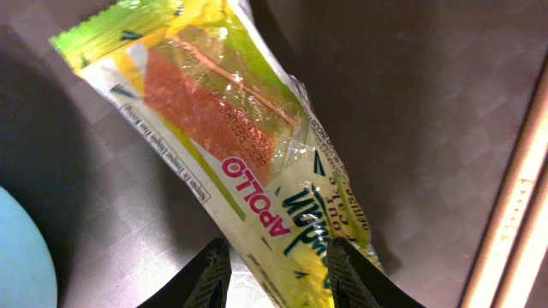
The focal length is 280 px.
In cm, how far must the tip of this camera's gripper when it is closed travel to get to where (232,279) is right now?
2.2

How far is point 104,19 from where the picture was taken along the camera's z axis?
0.083m

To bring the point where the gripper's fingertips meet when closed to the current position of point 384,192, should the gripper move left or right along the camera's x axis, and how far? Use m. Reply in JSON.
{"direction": "right", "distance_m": 0.041}

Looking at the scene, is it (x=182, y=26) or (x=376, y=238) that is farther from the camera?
(x=376, y=238)

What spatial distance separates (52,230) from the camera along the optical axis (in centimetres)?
9.5

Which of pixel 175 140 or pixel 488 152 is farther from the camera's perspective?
pixel 488 152

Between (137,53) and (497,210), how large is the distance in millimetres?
138

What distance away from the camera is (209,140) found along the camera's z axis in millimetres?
81

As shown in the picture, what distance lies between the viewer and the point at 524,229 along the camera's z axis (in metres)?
0.107

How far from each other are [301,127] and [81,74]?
66mm

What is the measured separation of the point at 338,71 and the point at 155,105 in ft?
0.193

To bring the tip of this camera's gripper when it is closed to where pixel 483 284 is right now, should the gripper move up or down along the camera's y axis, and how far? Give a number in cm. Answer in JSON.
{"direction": "down", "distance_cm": 1.9}

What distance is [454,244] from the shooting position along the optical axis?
0.109m

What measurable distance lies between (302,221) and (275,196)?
1.2cm

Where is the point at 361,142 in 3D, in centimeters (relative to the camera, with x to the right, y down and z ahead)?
(3.0, -0.4, 9.8)

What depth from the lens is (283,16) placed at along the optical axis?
89mm

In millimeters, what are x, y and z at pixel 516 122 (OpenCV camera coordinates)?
(89, -12, 101)

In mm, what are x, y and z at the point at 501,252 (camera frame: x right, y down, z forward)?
(90, 39, 109)

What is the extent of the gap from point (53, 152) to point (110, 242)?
0.036m

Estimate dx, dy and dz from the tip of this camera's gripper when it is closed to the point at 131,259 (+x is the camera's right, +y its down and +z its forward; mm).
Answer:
(-51, 4, 4)

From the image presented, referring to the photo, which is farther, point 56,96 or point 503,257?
point 503,257

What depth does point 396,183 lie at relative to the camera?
0.102 metres

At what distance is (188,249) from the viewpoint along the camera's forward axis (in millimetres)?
101

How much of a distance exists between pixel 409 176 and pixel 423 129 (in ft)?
0.058

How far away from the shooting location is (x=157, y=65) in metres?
0.079
